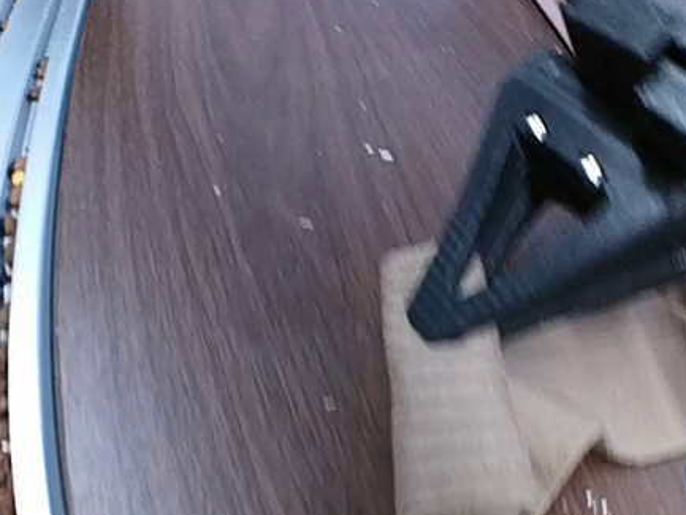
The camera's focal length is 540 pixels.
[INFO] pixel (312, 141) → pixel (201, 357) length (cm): 10
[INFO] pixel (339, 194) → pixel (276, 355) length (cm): 7
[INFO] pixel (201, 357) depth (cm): 15
